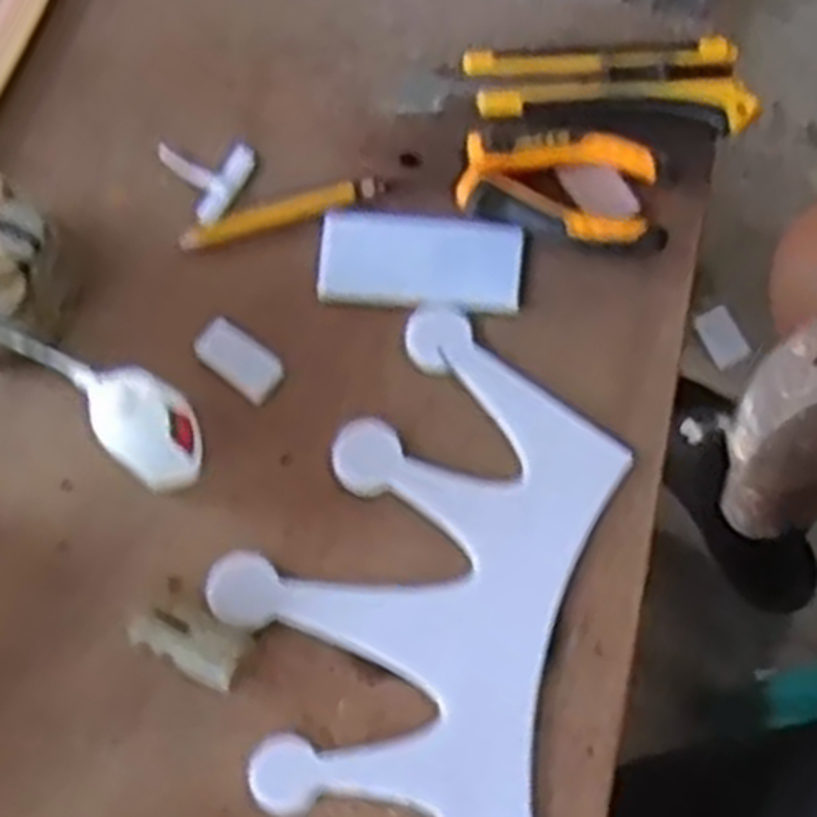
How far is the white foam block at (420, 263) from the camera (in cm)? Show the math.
Edge pixels: (319, 254), (522, 269)
Real size across the line of sight ≈ 9.4 cm
Size in pixels = √((522 − 319)² + (269 − 254)²) = 204 px
Focal length ≈ 1280 px
Depth = focal length × real size / size in pixels = 1280 × 9.4 / 204 = 59.0 cm
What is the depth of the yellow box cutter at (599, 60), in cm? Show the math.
Edge pixels: (459, 67), (739, 50)
Real size across the line of sight ≈ 12.9 cm
Size in pixels = √((739 − 459)² + (67 − 50)²) = 281 px
Depth = focal length × real size / size in pixels = 1280 × 12.9 / 281 = 58.8 cm
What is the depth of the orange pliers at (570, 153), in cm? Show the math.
Edge pixels: (459, 176), (652, 184)
Real size across the line of sight ≈ 8.8 cm
Size in pixels = √((652 − 459)² + (184 − 176)²) = 193 px
Depth = focal length × real size / size in pixels = 1280 × 8.8 / 193 = 58.4 cm
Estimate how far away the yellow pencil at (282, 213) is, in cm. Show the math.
Edge pixels: (178, 243), (385, 183)
Real size across the line of sight ≈ 10.0 cm
Size in pixels = √((385 − 178)² + (243 − 183)²) = 216 px
Depth = focal length × real size / size in pixels = 1280 × 10.0 / 216 = 59.3 cm
